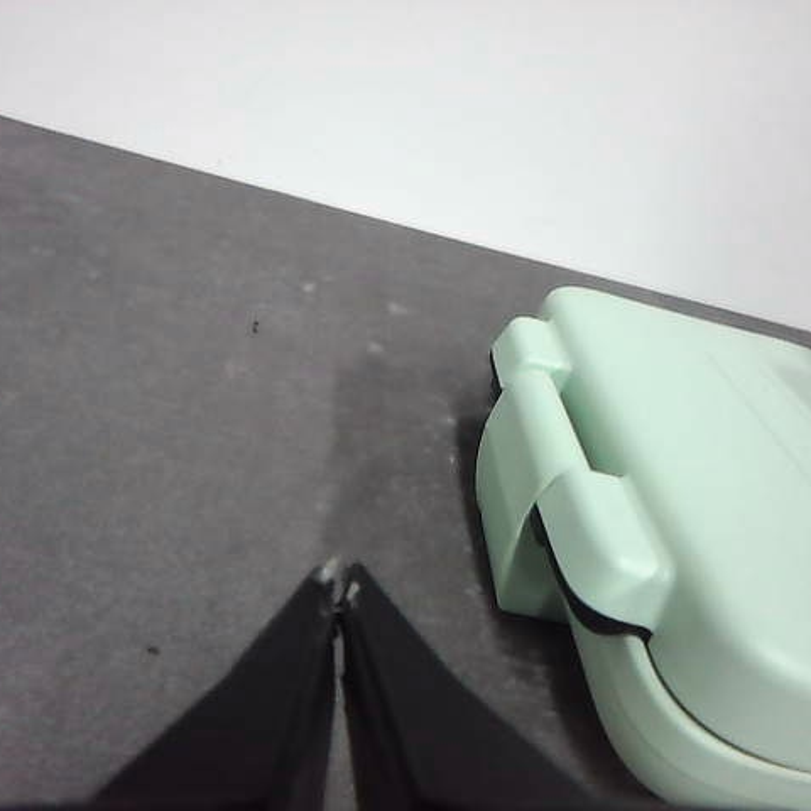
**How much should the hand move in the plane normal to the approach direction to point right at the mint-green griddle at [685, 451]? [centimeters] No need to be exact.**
12 cm right; 4 cm down.

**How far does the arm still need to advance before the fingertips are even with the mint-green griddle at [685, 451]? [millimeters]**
144 mm.

